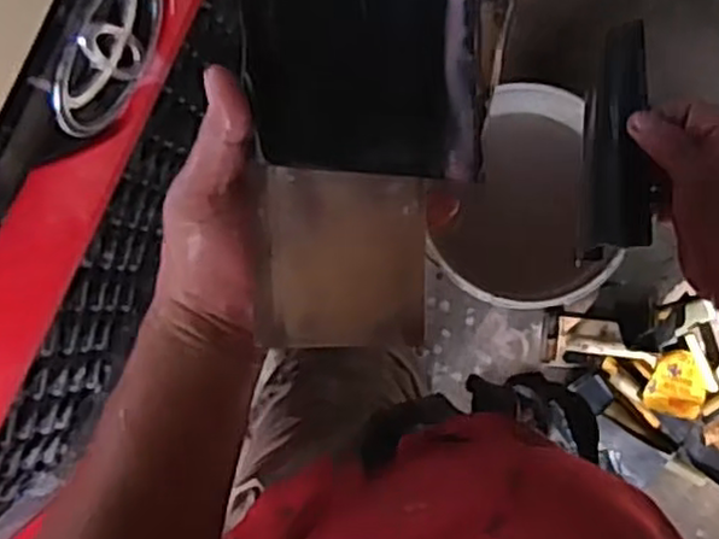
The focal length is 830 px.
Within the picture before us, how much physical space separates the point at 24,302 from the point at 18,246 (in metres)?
0.050

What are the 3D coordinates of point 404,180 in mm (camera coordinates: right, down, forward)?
(24, -44, 417)

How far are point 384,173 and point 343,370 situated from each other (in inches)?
15.30

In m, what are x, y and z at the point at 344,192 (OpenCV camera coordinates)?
(-0.005, -0.038, 0.424)

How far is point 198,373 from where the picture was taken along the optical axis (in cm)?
44.5

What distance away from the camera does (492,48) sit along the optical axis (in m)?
0.403

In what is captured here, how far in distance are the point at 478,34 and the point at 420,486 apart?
226 mm

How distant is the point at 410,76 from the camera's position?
41.2 centimetres

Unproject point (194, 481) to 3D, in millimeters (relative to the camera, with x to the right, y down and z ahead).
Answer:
(-78, 106, 442)

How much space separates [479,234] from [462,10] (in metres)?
0.767

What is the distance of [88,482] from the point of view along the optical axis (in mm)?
427

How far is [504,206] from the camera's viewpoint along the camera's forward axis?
3.750ft

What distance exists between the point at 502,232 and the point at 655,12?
1.823 ft

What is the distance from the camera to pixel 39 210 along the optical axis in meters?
0.691

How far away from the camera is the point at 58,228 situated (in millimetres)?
710

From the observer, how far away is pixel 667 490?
1.309 metres

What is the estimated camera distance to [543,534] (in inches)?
14.93

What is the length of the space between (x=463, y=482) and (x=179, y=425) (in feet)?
0.472
